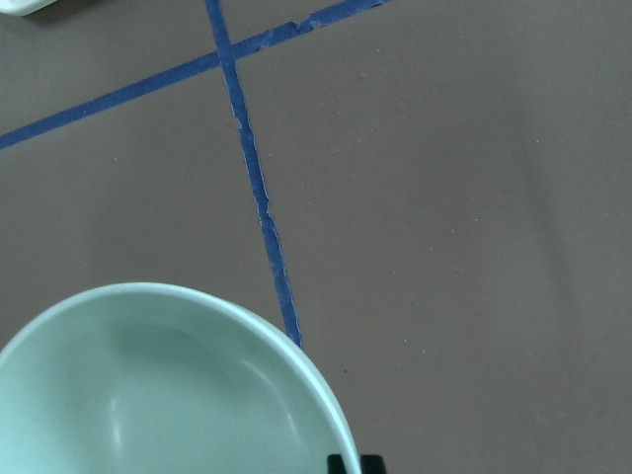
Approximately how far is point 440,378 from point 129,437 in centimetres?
17.3

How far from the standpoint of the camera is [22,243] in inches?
13.74

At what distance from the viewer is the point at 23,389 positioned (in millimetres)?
181

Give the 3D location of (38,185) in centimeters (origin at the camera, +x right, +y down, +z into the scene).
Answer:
(-20.9, -3.8, 34.1)

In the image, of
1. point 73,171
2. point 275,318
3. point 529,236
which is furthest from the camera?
point 73,171

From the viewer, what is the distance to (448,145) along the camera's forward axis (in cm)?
26.3

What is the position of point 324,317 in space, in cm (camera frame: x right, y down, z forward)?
(0.5, 5.2, 29.0)

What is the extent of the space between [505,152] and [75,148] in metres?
0.291

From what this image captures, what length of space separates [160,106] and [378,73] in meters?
0.148

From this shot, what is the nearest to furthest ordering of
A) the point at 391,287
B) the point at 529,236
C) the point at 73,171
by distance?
the point at 529,236
the point at 391,287
the point at 73,171

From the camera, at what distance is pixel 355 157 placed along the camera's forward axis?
27.8 cm

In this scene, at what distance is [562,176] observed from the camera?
249 millimetres

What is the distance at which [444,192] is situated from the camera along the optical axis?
0.266m

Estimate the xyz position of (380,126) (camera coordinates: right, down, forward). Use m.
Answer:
(0.038, -0.065, 0.273)

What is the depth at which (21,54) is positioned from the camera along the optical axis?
13.28 inches

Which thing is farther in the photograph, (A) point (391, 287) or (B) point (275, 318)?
(B) point (275, 318)

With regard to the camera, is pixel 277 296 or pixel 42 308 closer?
pixel 277 296

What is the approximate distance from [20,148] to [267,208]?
20.4cm

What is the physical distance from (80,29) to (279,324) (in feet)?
0.823

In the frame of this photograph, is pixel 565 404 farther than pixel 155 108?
No

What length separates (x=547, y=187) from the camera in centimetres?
25.1

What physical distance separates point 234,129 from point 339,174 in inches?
2.98

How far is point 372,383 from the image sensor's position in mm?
284
